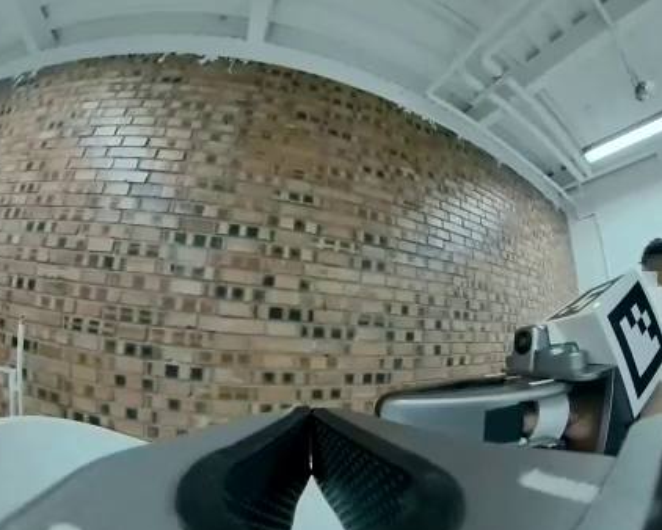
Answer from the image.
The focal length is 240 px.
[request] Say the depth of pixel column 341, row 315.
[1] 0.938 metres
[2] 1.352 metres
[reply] 1
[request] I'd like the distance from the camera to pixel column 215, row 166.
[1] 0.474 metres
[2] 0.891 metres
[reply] 2
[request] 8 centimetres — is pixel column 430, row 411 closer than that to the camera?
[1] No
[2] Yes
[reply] 1
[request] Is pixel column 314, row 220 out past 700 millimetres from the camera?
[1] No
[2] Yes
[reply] 2
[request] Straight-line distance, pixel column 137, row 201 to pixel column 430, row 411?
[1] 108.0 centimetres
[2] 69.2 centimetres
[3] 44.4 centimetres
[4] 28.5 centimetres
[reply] 1
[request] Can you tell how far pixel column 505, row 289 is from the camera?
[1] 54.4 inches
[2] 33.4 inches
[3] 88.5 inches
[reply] 1
